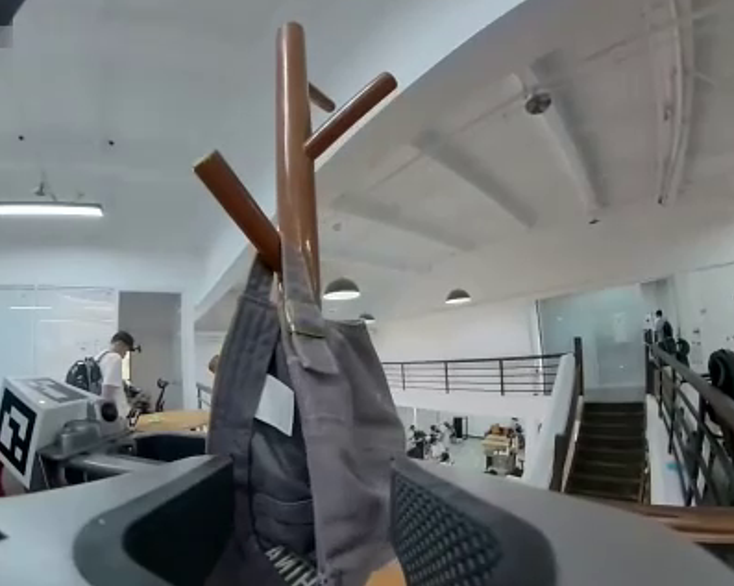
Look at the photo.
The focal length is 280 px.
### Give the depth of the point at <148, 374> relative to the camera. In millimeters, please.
2713mm

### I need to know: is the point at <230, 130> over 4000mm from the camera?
no

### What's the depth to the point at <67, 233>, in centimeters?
209.0cm

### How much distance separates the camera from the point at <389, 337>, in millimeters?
7051mm

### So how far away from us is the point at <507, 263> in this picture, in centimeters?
502.9cm

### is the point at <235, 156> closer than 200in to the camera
yes

